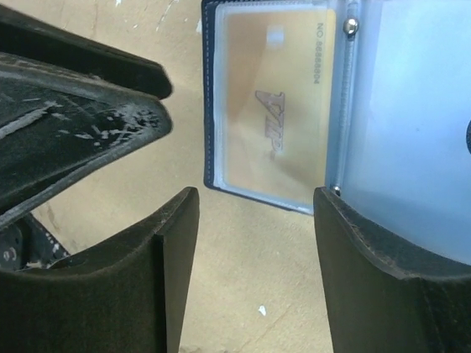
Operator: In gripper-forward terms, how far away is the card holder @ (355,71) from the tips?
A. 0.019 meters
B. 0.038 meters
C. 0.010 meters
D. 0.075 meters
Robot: B.
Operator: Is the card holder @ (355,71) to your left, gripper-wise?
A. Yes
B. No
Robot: B.
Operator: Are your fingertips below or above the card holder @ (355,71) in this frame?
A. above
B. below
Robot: B.
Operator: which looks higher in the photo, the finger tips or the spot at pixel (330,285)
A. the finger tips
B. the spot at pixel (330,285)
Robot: A.
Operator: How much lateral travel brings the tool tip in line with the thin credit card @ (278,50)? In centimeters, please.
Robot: Right by 1.0 centimeters.
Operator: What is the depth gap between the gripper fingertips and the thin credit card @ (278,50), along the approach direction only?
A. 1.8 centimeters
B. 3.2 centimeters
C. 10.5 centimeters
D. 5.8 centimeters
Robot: D.
